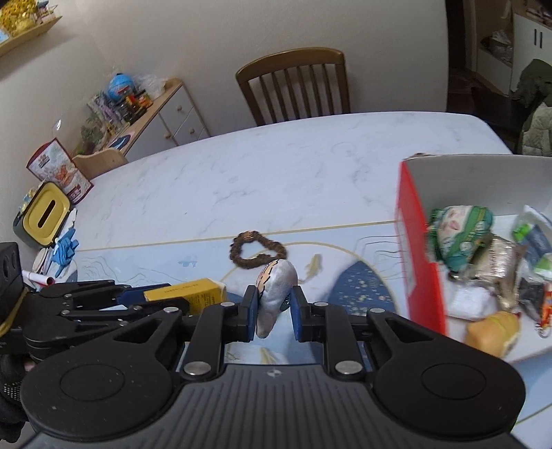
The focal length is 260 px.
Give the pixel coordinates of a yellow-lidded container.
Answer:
[47, 214]

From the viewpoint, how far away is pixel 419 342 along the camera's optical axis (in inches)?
2.44

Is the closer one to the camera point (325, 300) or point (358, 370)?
point (358, 370)

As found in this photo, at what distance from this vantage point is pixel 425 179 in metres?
0.249

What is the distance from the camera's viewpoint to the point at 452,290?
0.239 meters

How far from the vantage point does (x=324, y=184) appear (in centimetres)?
39.9

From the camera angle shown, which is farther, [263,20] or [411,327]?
[263,20]

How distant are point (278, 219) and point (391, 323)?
1.011ft

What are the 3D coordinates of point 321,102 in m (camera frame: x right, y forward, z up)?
(0.212, 1.030, 0.569)

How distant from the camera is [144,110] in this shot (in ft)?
2.937

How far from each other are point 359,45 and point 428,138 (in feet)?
2.570

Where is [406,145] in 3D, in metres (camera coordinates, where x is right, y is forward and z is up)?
(0.239, 0.401, 0.152)

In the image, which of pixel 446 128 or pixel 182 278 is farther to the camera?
pixel 446 128

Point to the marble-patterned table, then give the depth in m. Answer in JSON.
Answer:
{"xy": [242, 173], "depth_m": 0.476}

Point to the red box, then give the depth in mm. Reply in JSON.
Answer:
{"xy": [419, 249], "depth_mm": 203}

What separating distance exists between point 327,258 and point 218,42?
1080mm

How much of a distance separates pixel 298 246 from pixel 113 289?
234 mm

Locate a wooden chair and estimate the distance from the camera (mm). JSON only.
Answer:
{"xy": [297, 86], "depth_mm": 993}

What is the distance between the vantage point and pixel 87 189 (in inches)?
26.75

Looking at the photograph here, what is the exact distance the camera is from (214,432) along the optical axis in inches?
1.42

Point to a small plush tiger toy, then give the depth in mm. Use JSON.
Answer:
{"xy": [276, 294], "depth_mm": 133}

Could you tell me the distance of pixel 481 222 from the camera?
21.5cm
